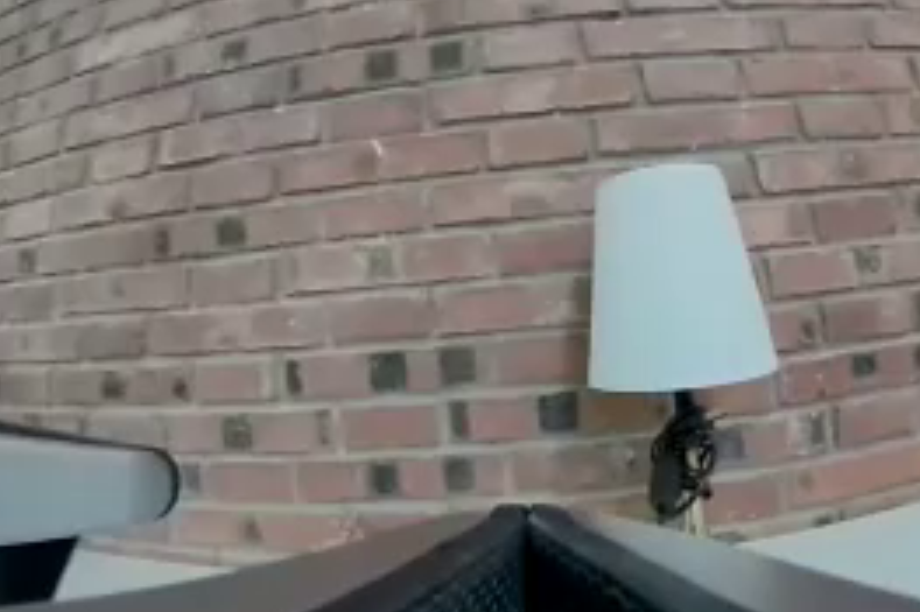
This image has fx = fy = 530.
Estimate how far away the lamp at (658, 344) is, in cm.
41.6
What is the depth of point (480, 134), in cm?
58.4
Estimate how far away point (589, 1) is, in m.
0.600
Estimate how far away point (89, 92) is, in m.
0.619
